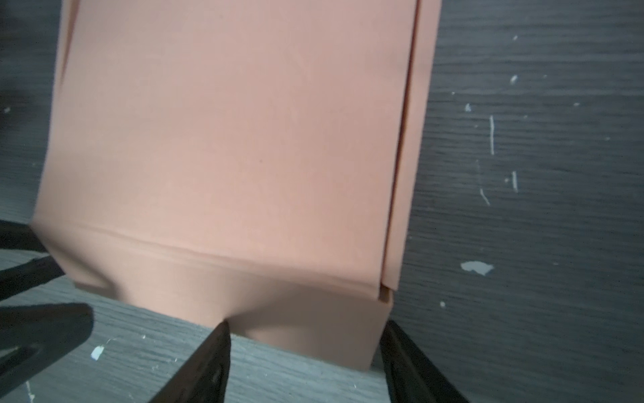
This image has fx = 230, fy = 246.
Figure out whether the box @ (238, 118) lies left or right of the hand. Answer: From what I can see, left.
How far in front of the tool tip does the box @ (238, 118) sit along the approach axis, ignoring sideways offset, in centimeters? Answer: The box @ (238, 118): 2.1 centimeters.
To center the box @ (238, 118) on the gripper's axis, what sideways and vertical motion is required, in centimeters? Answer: It's 2.3 centimeters left and 7.7 centimeters up in the gripper's frame.
